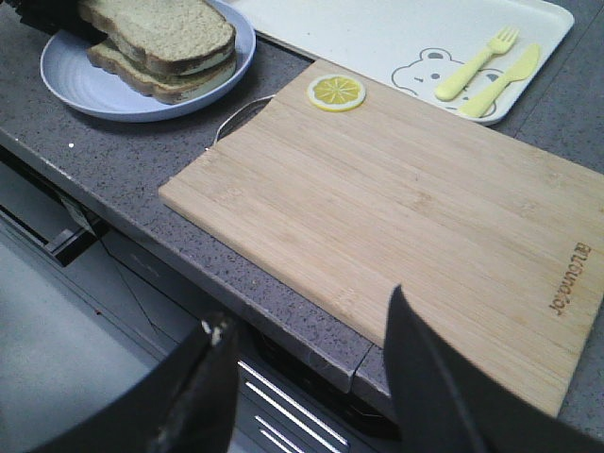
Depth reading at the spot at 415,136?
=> 16.8 inches
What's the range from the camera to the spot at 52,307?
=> 48.7 inches
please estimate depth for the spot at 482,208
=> 14.8 inches
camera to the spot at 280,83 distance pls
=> 19.8 inches
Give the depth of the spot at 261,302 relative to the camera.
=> 13.5 inches
